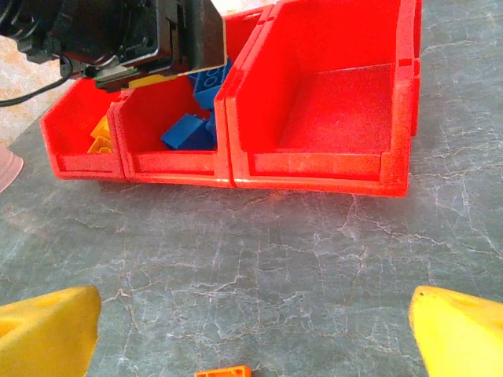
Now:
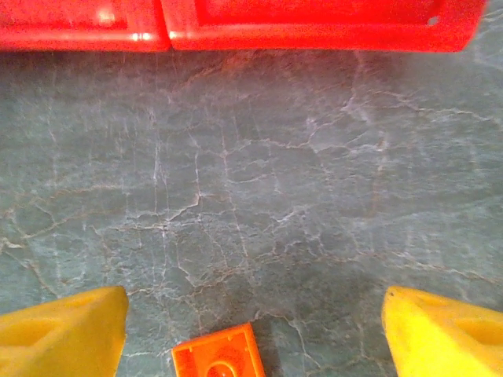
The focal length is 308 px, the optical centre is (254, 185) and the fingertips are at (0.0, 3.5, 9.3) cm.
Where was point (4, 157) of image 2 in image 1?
[134, 240]
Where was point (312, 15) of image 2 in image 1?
[311, 173]
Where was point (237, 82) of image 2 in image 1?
[275, 207]
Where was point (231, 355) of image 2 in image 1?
out of view
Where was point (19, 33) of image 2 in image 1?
[162, 174]
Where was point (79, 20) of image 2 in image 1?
[192, 169]
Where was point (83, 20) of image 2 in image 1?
[194, 170]
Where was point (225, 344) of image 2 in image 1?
[229, 375]
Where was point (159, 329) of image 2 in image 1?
[192, 365]
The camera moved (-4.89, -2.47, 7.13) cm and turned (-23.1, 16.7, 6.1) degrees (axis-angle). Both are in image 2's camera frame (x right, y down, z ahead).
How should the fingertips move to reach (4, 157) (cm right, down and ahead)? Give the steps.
Same point in image 1: (134, 240)
Lens distortion: small, but the shift is too small to rely on once the turn is undone
Depth by eye: about 16.8 cm
Right of the camera: about -13.8 cm
Down from the camera: about -1.6 cm
From the fingertips = (right, down, depth) - fingertips = (-13.8, -1.6, 16.8) - (0.0, 3.5, 9.3) = (-13.8, -5.1, 7.5) cm
Between the fingers? no
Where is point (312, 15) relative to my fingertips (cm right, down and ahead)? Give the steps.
Same point in image 1: (311, 173)
Lens distortion: small
With the camera's turn undone = (311, 173) rotated by (23.1, -16.7, -6.1) degrees = (212, 38)
Shift in x = 212 - 312 = -100 px
Pixels from centre = 212 - 254 = -42 px
Depth = (focal length * move right - pixels from centre * move ahead) / shift = (308 * (-4.89) - (-42) * 7.13) / (-100) = (-1506.12 - (-299.46)) / (-100) = -1206.66 / (-100) = 12.1 cm
Right of the camera = (x - centre x) * depth / focal length = (312 - 254) * 12.1 / 308 = 2.3 cm
Down from the camera = (y - centre y) * depth / focal length = (15 - 185) * 12.1 / 308 = -6.7 cm
From the fingertips = (right, down, depth) - fingertips = (2.3, -6.7, 12.1) - (0.0, 3.5, 9.3) = (2.3, -10.2, 2.8) cm
Between the fingers? no
